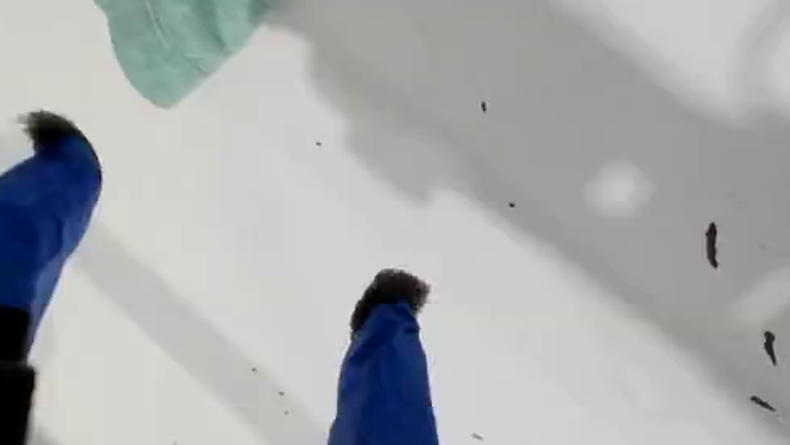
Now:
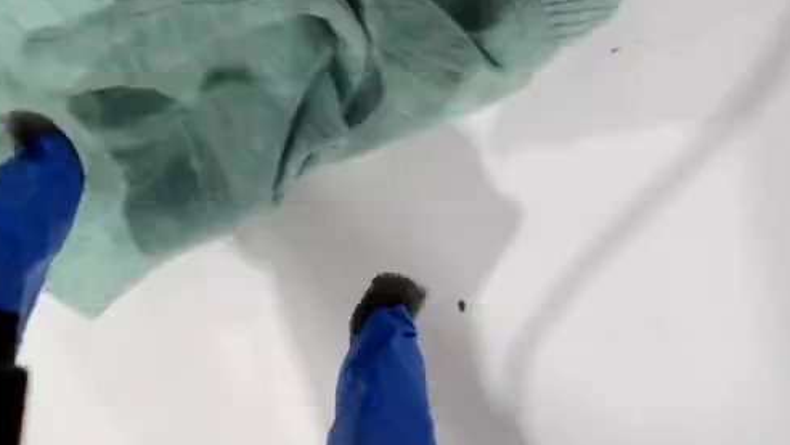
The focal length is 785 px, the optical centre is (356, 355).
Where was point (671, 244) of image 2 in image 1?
out of view
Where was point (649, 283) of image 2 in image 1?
out of view
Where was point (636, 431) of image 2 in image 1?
out of view
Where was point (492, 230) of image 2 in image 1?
out of view
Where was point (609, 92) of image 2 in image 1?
out of view
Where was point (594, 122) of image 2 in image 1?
out of view
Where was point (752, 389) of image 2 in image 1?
out of view
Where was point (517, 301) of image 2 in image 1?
out of view
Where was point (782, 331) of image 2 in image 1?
out of view
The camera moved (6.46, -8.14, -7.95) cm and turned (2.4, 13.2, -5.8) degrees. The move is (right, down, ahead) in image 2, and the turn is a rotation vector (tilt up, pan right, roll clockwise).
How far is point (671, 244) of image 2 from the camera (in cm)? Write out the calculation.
In image 1: out of view, so can't triangulate
Depth ≈ 17.9 cm
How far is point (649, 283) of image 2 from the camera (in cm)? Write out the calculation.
In image 1: out of view, so can't triangulate
Depth ≈ 18.5 cm
